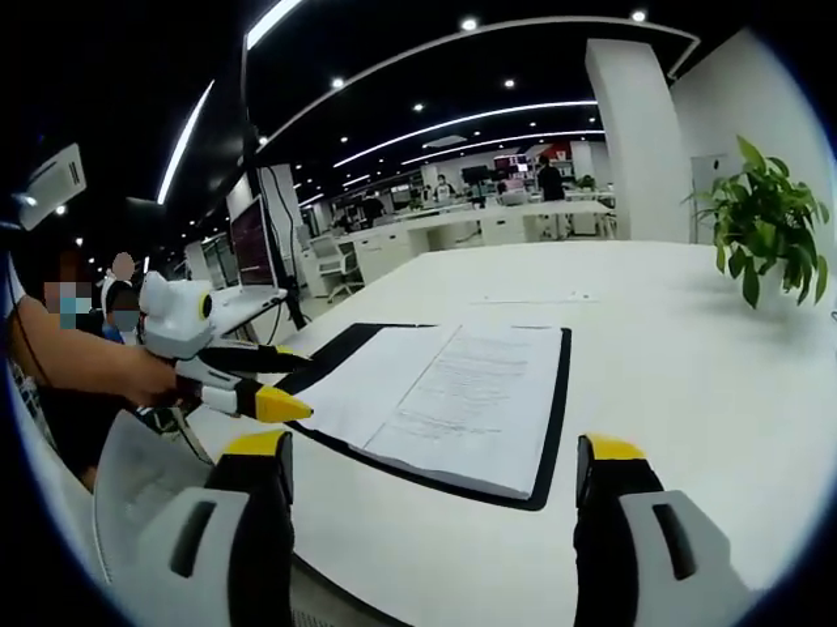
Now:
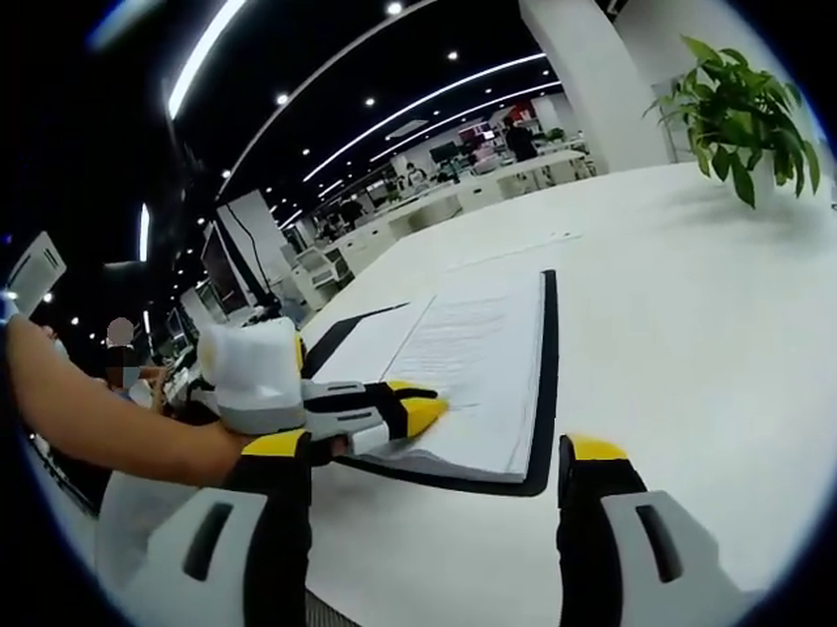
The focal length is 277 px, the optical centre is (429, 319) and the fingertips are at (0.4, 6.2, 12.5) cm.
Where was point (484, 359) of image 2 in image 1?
[504, 396]
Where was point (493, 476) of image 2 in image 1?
[504, 491]
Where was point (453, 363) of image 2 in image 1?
[474, 393]
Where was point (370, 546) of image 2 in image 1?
[383, 536]
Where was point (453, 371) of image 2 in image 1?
[474, 400]
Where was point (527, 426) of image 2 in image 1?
[536, 457]
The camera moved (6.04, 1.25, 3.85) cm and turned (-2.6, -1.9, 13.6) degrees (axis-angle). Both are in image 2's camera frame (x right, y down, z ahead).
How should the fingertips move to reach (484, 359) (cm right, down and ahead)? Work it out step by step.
Same point in image 1: (504, 396)
Lens distortion: too large to triangulate
Depth by eye ≈ 27.1 cm
Right of the camera = (x - centre x) × depth / focal length = (484 - 429) × 27.1 / 277 = 5.4 cm
Down from the camera = (y - centre y) × depth / focal length = (359 - 319) × 27.1 / 277 = 3.9 cm
Offset = (right, down, depth) - fingertips = (5.4, 3.9, 27.1) - (0.4, 6.2, 12.5) = (5.0, -2.3, 14.6) cm
Between the fingers? no
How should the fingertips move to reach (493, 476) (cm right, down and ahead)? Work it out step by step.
Same point in image 1: (504, 491)
Lens distortion: too large to triangulate
Depth by eye ≈ 16.6 cm
Right of the camera ≈ 4.4 cm
Down from the camera ≈ 10.8 cm
Offset = (right, down, depth) - fingertips = (4.4, 10.8, 16.6) - (0.4, 6.2, 12.5) = (4.0, 4.6, 4.1) cm
Between the fingers? no
